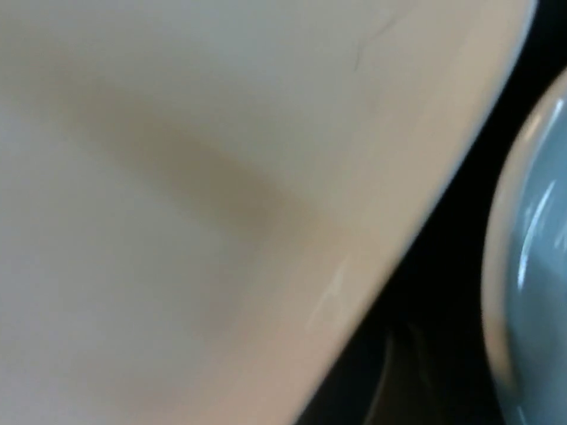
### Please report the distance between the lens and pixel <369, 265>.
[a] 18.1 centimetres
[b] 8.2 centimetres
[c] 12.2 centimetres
c

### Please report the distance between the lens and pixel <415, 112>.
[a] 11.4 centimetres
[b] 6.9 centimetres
a

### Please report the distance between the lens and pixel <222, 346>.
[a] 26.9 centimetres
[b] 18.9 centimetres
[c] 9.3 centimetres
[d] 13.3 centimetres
d

